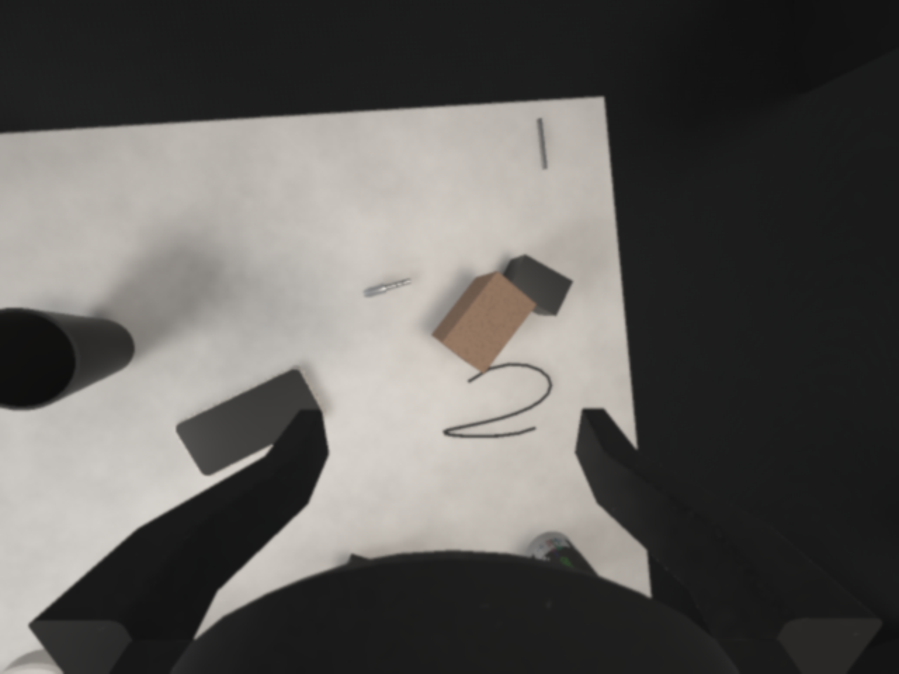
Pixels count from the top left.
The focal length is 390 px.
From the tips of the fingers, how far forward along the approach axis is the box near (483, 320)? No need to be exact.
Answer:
~247 millimetres
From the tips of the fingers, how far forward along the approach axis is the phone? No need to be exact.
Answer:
~241 millimetres
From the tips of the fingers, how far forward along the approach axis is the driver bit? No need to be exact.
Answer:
~404 millimetres
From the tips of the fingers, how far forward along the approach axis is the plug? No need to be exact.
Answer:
~311 millimetres
